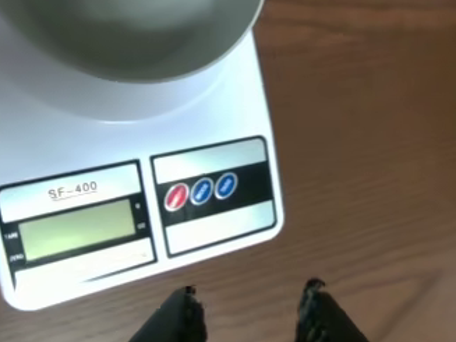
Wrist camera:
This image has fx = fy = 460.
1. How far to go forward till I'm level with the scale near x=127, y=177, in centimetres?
Estimated 13.1 centimetres.
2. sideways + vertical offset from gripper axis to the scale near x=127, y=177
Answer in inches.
In the gripper frame, pointing the fingers straight at the scale near x=127, y=177 calls for a shift of 2.5 inches left and 1.5 inches down.
